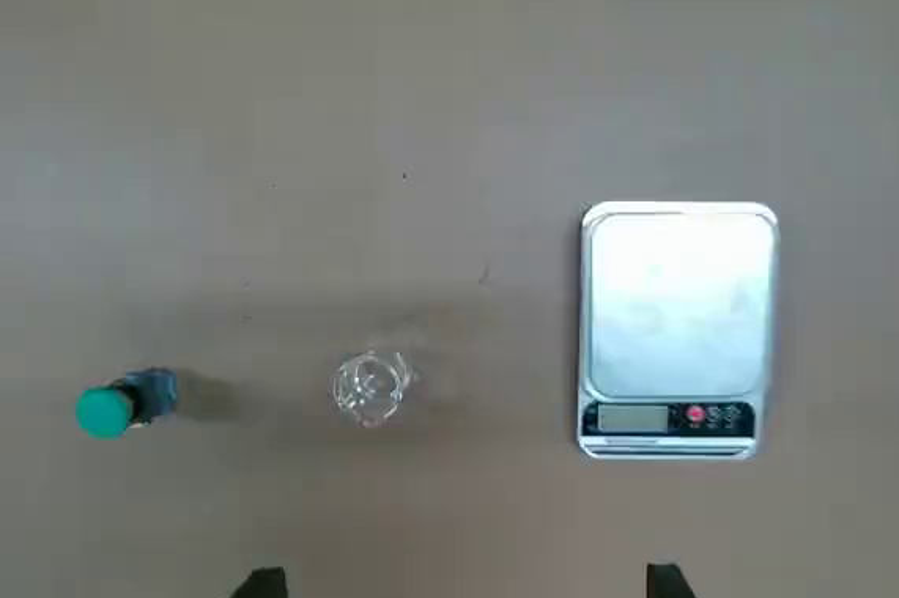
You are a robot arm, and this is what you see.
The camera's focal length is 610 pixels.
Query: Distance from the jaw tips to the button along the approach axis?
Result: approximately 27.4 cm
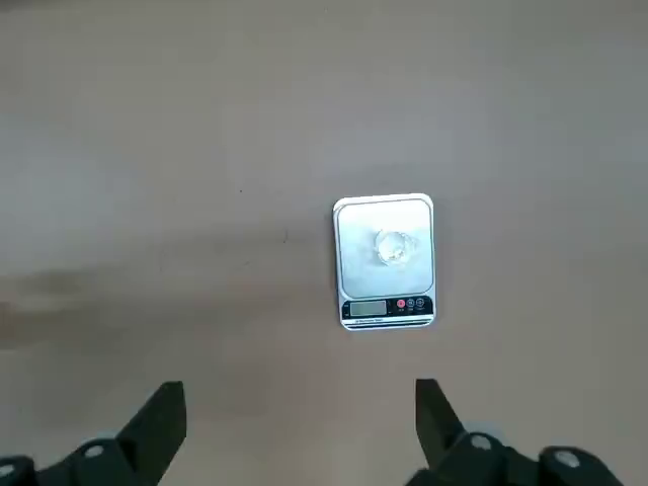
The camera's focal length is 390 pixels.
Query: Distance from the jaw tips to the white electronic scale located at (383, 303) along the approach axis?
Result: approximately 42.8 cm
